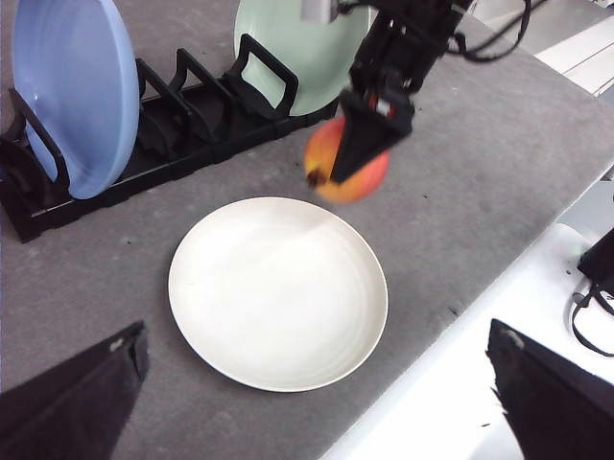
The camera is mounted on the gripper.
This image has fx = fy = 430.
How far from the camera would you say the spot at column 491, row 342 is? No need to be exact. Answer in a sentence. From the lens, the spot at column 491, row 342 is about 12 centimeters away.
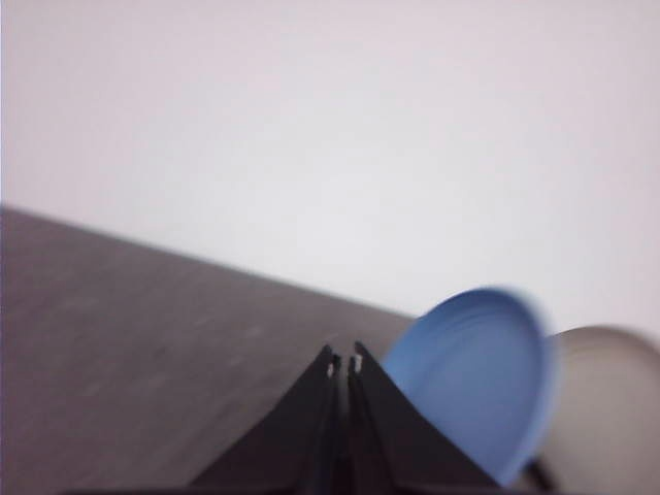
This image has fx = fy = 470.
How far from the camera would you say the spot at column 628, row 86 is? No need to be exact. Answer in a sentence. From the lens, the spot at column 628, row 86 is about 72 centimeters away.
